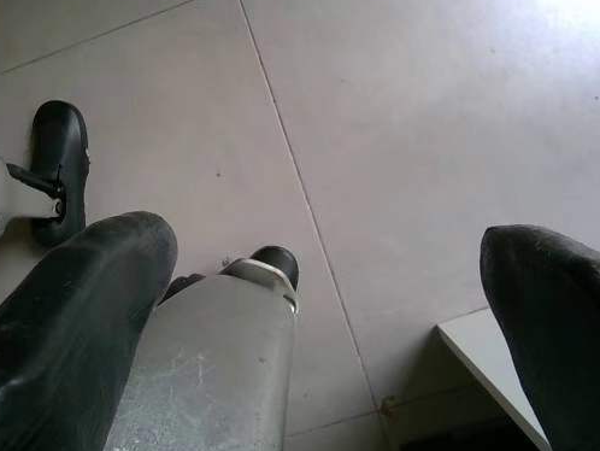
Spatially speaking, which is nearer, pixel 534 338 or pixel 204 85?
pixel 534 338

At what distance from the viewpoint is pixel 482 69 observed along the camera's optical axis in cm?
63.6

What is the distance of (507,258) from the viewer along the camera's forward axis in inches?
3.69

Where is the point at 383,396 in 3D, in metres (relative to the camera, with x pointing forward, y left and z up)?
(0.679, -0.113, -0.231)

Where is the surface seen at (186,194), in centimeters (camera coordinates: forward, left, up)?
(65.9, 15.5, 4.2)

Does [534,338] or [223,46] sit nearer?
[534,338]

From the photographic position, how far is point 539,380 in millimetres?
85

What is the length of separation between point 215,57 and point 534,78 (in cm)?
41.5

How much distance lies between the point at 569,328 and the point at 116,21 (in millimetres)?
691

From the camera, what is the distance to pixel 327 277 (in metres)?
0.67

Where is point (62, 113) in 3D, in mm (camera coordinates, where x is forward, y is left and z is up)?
(616, 310, 145)

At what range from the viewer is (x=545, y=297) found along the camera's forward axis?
8.1 cm

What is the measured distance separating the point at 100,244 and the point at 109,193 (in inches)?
24.83

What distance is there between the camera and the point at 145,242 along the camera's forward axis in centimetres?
8.9

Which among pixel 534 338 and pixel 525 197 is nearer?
pixel 534 338

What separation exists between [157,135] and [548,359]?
0.63 meters

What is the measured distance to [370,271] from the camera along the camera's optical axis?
664 mm

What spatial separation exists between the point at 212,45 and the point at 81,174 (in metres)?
0.24

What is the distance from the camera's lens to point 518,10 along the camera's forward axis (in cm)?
62.8

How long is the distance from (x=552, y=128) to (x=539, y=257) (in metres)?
0.64

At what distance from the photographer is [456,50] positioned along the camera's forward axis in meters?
0.63
